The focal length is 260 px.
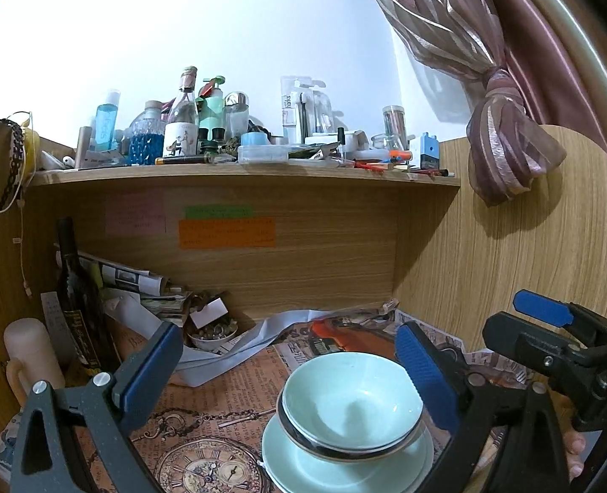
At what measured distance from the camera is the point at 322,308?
0.612 metres

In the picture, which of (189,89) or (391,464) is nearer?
(391,464)

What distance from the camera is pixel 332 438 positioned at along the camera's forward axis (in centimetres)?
21.1

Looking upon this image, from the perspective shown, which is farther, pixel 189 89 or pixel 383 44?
pixel 383 44

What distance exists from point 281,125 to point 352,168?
26.2 cm

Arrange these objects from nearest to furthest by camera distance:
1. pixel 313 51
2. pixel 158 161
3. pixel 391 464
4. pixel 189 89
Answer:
pixel 391 464, pixel 158 161, pixel 189 89, pixel 313 51

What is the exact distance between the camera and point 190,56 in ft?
1.431

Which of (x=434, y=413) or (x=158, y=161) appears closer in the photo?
(x=434, y=413)

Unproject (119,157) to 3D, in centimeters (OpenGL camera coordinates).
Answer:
(-26.0, 13.0, -28.8)

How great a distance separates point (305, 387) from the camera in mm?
257

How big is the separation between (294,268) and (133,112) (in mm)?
506

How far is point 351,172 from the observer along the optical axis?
35.5 centimetres

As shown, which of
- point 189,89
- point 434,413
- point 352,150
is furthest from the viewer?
point 352,150

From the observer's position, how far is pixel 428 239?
0.527 m

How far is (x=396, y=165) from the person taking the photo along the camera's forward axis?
390mm

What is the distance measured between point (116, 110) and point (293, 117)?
34.8cm

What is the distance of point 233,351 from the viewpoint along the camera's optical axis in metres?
0.446

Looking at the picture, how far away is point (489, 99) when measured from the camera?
0.838 ft

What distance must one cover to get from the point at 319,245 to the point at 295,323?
19.0 centimetres

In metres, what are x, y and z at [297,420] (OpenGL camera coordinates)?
(-0.004, -0.158, -0.199)

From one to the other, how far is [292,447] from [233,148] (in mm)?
383

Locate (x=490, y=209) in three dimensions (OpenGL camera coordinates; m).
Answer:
(0.323, 0.063, -0.361)

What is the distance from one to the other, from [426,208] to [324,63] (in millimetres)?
431
